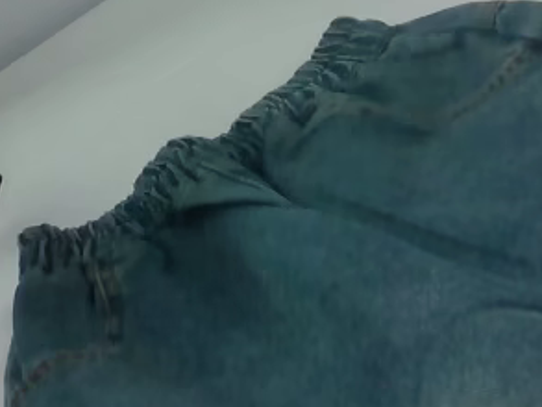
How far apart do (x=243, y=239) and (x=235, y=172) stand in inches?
1.86

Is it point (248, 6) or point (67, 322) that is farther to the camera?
point (248, 6)

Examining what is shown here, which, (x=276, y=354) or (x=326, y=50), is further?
(x=326, y=50)

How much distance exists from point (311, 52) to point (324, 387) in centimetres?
28.0

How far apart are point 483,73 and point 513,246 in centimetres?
12.6

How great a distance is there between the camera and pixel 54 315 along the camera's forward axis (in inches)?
21.36

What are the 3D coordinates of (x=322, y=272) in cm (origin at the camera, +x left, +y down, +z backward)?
(-2.2, 2.9, -48.4)

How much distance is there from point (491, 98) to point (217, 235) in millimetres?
142

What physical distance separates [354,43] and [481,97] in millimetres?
103

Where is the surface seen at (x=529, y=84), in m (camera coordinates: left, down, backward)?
(-0.116, -0.054, -0.521)

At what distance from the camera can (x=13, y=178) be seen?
72.1 centimetres

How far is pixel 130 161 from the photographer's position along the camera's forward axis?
660 millimetres

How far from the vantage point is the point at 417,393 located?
1.340 ft

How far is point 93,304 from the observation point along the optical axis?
0.541m

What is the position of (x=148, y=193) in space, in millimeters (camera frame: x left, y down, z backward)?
(63, -5, -578)

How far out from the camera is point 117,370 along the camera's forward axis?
495mm

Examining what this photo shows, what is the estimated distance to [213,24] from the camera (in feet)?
2.535

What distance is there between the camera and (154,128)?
681 millimetres

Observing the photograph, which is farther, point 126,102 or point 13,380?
point 126,102

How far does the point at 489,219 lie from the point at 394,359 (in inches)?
3.03

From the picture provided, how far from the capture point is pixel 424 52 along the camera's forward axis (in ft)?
1.891
